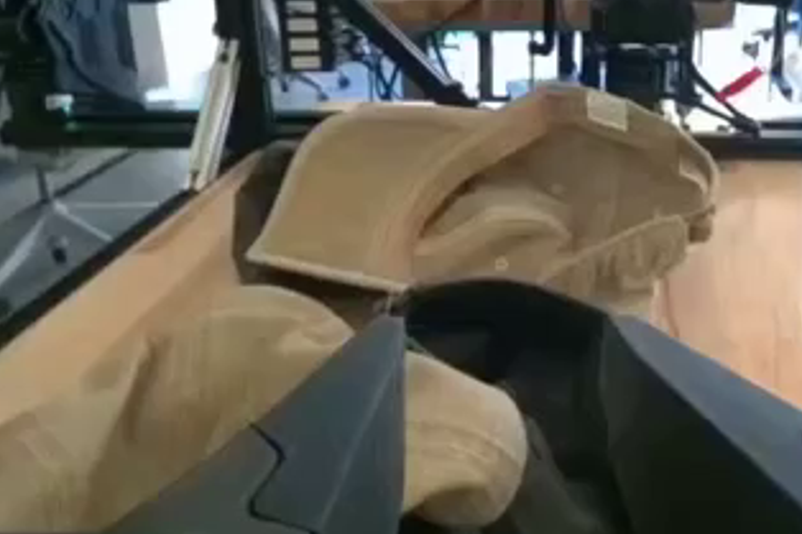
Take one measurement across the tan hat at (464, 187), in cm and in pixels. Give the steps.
True size ~ 25.8 cm
Edge pixels: (288, 179), (714, 199)
Apparent size = sqrt((714 - 288)**2 + (199 - 179)**2) = 426 px
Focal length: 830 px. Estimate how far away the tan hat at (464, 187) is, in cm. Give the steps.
Depth = focal length * true size / apparent size = 830 * 25.8 / 426 = 50.3 cm
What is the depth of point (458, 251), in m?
0.506
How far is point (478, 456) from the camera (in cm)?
25.5
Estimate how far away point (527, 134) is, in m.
0.543
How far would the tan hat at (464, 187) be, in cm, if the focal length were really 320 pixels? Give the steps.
Depth = focal length * true size / apparent size = 320 * 25.8 / 426 = 19.4 cm
